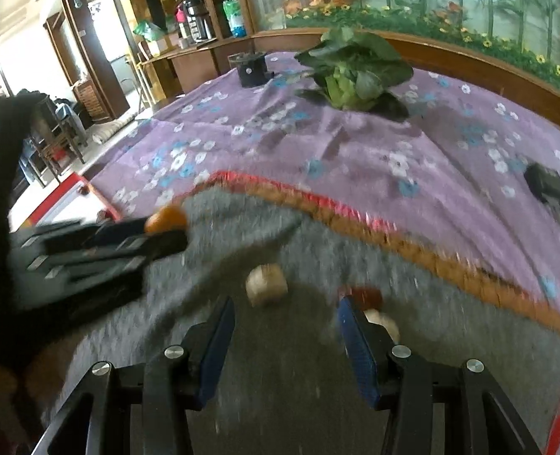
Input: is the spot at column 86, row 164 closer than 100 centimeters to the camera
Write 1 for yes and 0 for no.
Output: 0
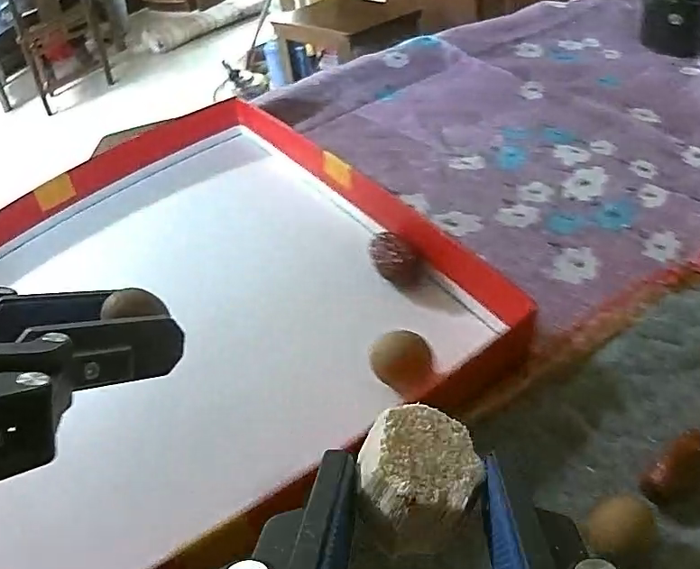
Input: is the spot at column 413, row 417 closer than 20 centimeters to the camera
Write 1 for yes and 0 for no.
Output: 1
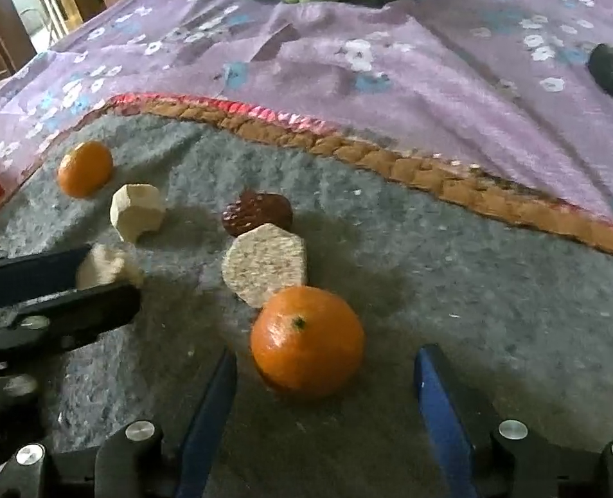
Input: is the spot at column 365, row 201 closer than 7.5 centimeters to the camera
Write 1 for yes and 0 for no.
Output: 0
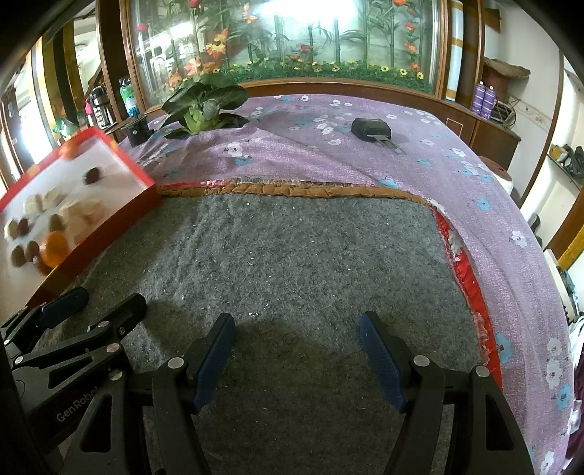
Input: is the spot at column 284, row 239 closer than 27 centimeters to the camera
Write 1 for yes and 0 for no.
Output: 1
